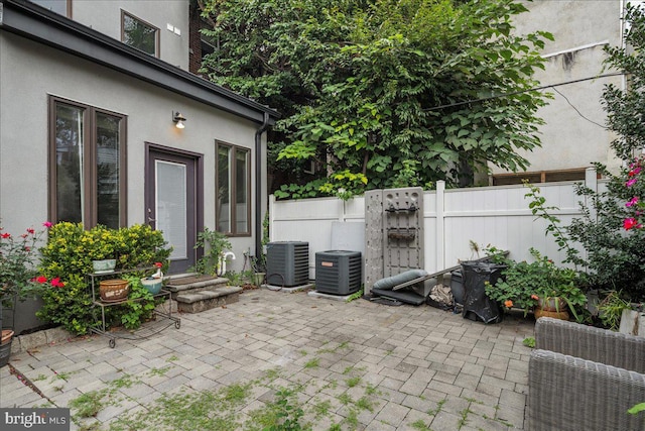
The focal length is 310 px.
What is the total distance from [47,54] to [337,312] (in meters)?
4.81

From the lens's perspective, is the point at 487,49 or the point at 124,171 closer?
the point at 124,171

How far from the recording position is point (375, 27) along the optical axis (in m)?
6.68

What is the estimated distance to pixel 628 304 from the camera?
2992 millimetres

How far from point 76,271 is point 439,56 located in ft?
21.4

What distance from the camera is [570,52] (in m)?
8.52

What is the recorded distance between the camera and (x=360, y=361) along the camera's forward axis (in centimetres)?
285

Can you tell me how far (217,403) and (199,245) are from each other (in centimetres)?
357

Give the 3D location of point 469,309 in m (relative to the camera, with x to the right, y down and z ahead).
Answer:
(1.90, 1.22, 4.05)

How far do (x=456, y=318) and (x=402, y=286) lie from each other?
2.82 feet

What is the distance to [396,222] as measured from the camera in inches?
208

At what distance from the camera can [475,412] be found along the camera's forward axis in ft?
6.85

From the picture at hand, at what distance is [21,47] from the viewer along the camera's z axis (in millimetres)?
3426

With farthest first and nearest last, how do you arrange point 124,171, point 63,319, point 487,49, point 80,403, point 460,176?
point 460,176, point 487,49, point 124,171, point 63,319, point 80,403

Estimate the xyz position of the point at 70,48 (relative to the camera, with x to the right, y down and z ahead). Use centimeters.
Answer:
(-297, -196, 367)

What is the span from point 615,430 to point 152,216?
5.30 m

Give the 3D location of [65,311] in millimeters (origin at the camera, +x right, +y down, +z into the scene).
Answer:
(-2806, 1043, 3398)

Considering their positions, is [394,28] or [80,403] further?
[394,28]

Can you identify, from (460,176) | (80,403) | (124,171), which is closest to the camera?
(80,403)

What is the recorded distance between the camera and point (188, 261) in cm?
534

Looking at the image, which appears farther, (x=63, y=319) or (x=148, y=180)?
(x=148, y=180)

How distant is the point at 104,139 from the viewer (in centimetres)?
419

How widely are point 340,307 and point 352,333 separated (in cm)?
118
